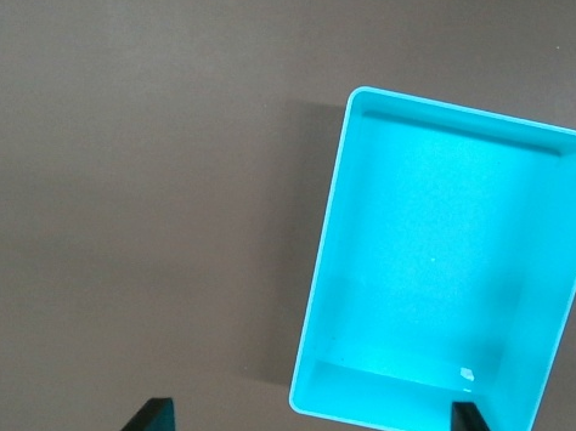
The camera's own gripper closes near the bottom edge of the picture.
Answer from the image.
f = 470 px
the turquoise bin located at [357, 253] distance along gripper axis = 37.9 centimeters
the turquoise bin located at [357, 253] lateral displacement from the jaws = Right 2.6 centimeters
